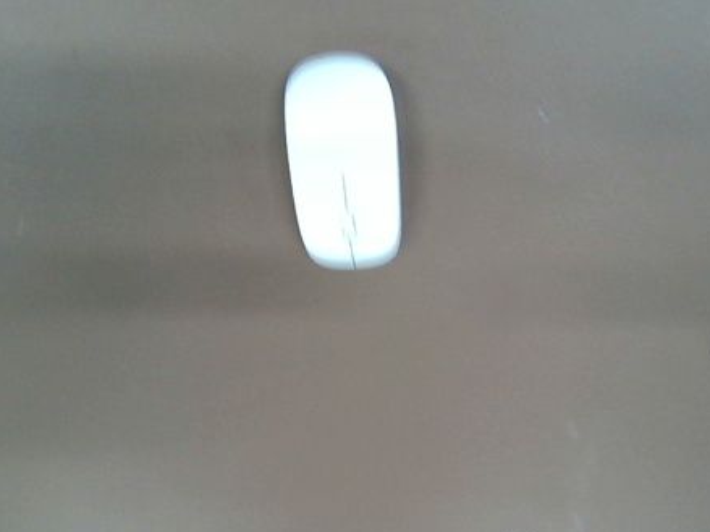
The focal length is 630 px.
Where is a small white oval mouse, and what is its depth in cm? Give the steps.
Pixel: (342, 118)
Edges: (335, 53), (351, 269)
Apparent size = sqrt((351 - 335)^2 + (269 - 53)^2) = 217 px
True size ≈ 11.6 cm
Depth = focal length * true size / apparent size = 630 * 11.6 / 217 = 33.7 cm
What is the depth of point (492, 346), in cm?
39.8
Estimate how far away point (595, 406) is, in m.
0.417
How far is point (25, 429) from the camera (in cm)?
43.8
